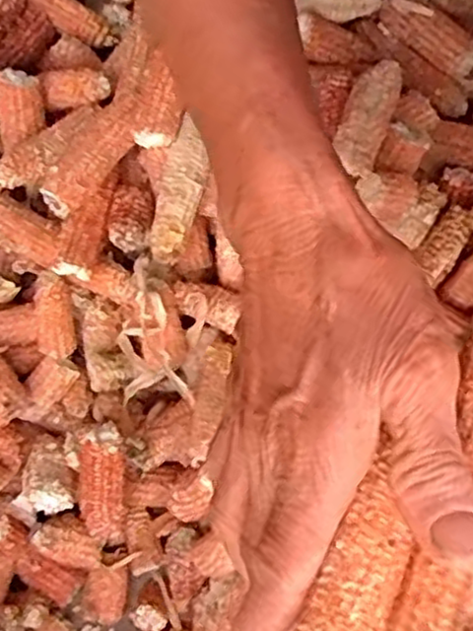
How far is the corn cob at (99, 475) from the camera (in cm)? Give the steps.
Opposite edges: (101, 423), (101, 541)
Real span ≈ 7.9 cm
Apparent span = 541 - 423 = 118 px
Focal length ≈ 730 px
Distance from the camera = focal length · real span / apparent span = 730 · 7.9 / 118 = 48.9 cm
